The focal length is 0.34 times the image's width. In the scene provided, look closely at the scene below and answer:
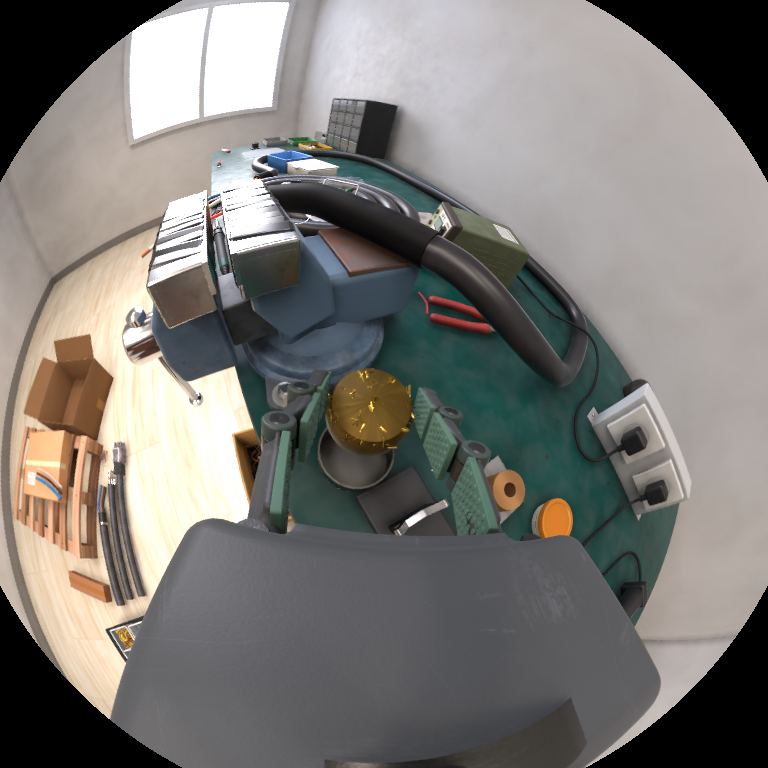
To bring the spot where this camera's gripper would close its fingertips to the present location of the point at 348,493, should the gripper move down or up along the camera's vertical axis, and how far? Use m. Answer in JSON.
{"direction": "down", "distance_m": 0.093}

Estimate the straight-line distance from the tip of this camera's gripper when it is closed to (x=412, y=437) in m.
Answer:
0.129

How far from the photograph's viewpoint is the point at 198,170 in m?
1.412

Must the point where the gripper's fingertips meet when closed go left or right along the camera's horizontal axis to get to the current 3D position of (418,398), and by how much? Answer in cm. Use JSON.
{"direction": "right", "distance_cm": 3.1}

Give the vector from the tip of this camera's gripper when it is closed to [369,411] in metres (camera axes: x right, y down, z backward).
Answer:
(-0.003, 0.003, -0.002)

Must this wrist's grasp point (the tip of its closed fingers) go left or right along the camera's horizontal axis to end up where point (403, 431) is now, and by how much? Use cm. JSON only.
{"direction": "right", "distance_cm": 2.0}

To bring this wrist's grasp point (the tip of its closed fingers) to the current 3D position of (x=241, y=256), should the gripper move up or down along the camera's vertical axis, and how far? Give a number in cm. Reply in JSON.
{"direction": "up", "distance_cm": 8.9}

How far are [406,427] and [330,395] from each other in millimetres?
57

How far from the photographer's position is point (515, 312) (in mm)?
216

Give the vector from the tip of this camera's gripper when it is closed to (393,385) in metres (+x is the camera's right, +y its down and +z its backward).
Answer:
(0.014, -0.014, -0.019)

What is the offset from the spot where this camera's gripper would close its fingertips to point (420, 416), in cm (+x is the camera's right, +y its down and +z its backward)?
(3.1, 0.7, -0.3)

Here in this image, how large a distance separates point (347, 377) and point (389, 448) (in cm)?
5.8

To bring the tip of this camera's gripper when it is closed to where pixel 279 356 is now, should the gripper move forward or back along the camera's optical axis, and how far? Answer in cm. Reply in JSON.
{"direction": "forward", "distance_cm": 9.5}

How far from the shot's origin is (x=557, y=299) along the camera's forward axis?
52.9 centimetres

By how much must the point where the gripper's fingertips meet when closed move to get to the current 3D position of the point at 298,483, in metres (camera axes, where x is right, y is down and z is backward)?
(-0.077, 0.082, -0.064)

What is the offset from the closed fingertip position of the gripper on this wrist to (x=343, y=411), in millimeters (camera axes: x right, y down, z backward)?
(-20, 3, -1)

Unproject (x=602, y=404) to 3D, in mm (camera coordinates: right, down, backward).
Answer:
(438, 41, -395)

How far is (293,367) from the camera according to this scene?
26.4cm

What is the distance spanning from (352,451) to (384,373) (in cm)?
6.2

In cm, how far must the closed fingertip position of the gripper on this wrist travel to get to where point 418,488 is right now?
12.4
